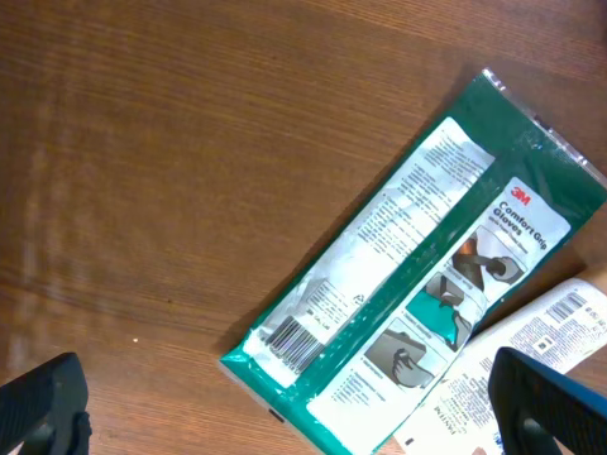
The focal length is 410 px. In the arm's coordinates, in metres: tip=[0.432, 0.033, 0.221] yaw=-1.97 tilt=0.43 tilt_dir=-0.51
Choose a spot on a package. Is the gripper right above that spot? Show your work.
Package: pixel (490, 191)
Spot straight below the gripper: (274, 260)
Gap right in the image ≈ 0.167 m
Gap up in the image ≈ 0.056 m
Image right, in the arm's axes = (cos(yaw), sin(yaw)) = (cos(-1.97), sin(-1.97)) = (-0.389, -0.921)
Image up, in the arm's axes = (-sin(yaw), cos(yaw)) = (0.921, -0.389)
Move = gap right × image right + gap up × image up = 0.167 × (-0.389, -0.921) + 0.056 × (0.921, -0.389) = (-0.013, -0.176) m
Goal = tip + move = (0.432, 0.033) + (-0.013, -0.176) = (0.419, -0.143) m
Distance to move = √((-0.013)² + (-0.176)²) = 0.176 m
Lined up (within 0.02 m)? 0.176 ≥ 0.02, so no
